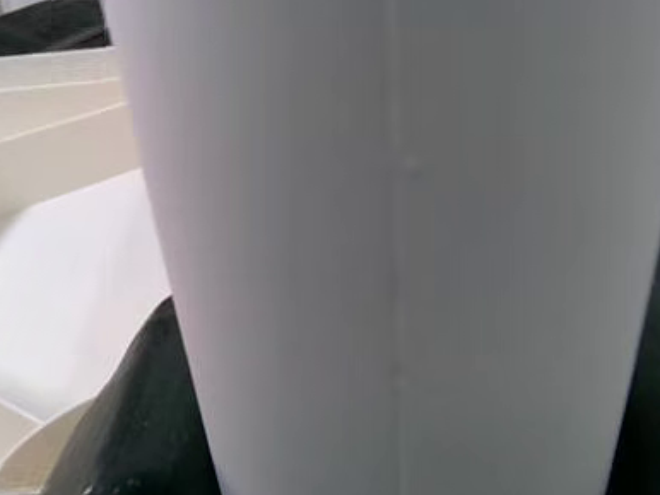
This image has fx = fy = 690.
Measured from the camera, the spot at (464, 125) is two inches away.
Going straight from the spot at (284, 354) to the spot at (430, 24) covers one inch.
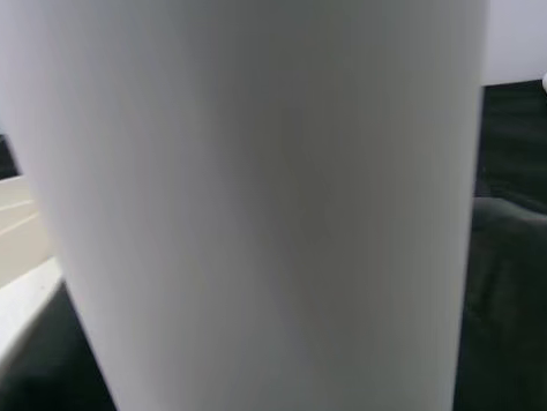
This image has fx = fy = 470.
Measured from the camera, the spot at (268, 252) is two inches away.
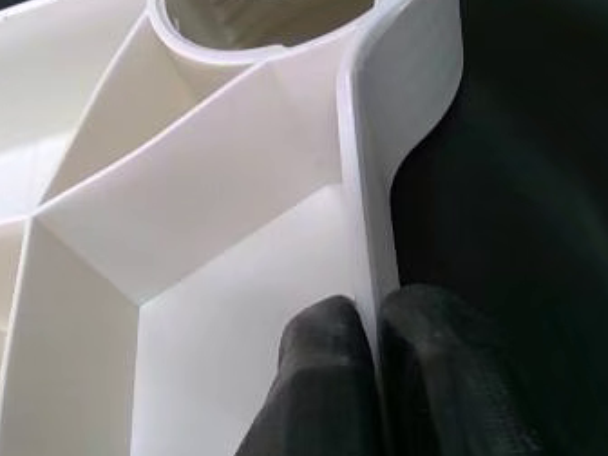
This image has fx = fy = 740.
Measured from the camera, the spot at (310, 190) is six inches away.
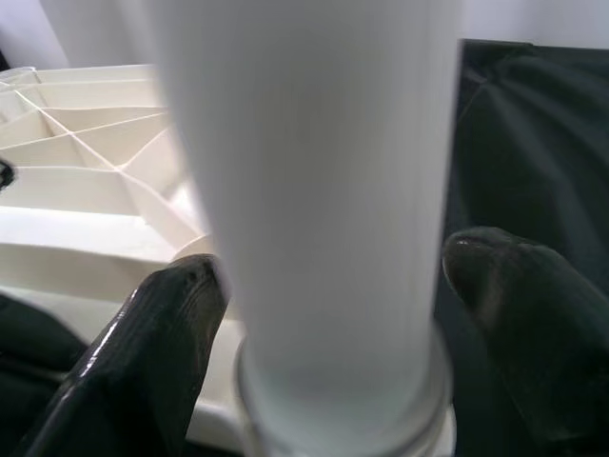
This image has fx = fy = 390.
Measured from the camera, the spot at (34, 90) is nineteen inches away.
